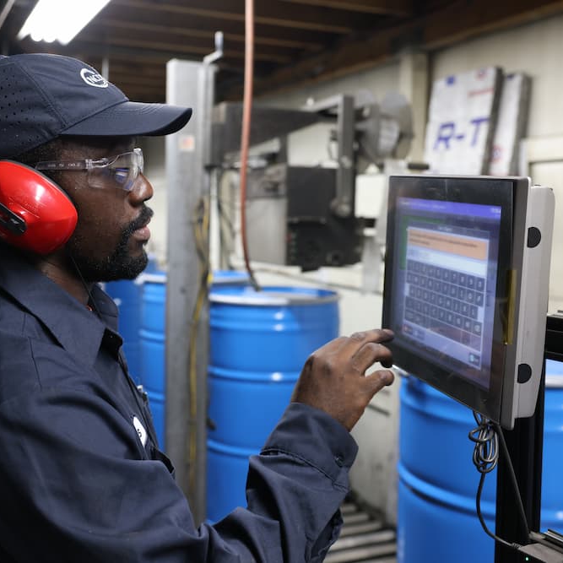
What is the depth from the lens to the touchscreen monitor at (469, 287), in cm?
107.9
